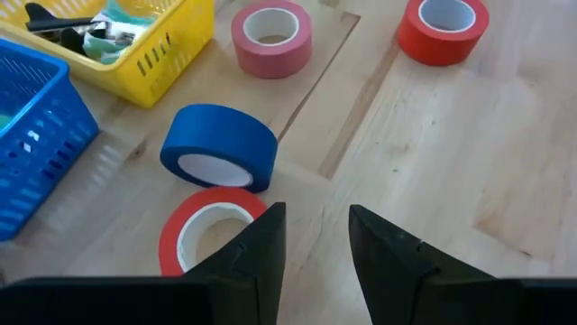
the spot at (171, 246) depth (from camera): 0.15 m
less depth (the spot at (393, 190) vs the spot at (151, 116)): the spot at (393, 190)
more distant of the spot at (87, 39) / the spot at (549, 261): the spot at (87, 39)
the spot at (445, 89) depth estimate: 0.22 m
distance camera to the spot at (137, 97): 0.20 m
